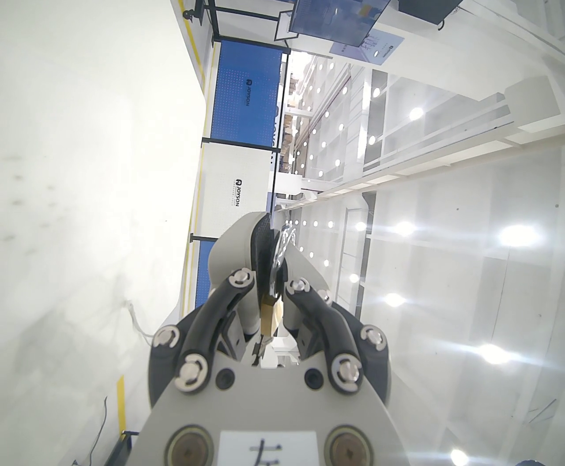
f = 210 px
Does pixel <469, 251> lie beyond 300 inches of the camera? no
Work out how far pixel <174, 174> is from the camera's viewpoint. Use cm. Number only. 42.7
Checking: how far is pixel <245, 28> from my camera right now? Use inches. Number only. 102.3
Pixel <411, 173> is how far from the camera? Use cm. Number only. 555.2
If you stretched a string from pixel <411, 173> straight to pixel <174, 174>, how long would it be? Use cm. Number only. 660.2
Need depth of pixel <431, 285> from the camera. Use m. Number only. 5.120
